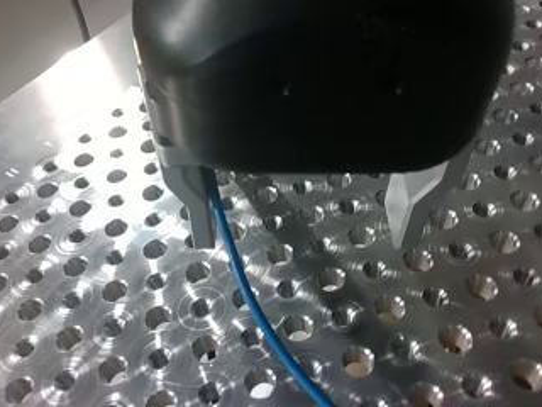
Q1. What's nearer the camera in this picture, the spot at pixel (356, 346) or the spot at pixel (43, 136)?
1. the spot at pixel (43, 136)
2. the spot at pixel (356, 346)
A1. 2.

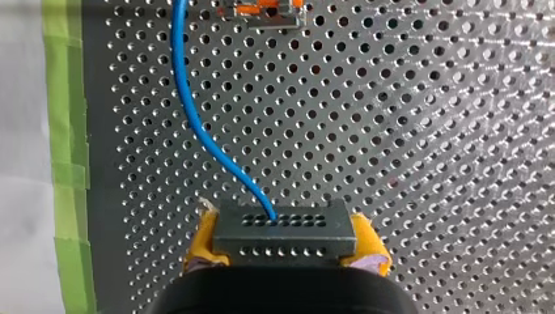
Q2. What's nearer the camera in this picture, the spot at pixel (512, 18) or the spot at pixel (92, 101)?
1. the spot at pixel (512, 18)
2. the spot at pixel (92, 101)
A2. 1.

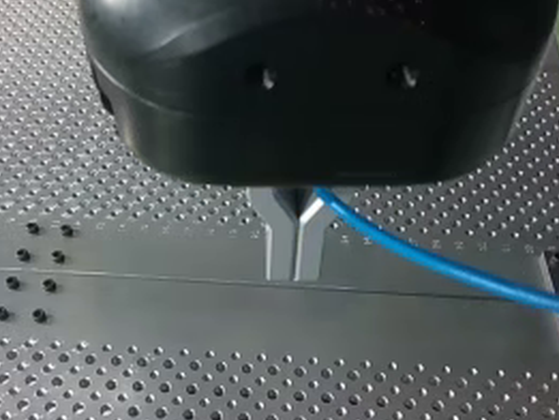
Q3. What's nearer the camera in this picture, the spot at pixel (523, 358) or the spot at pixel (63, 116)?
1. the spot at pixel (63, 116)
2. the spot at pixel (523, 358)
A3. 2.

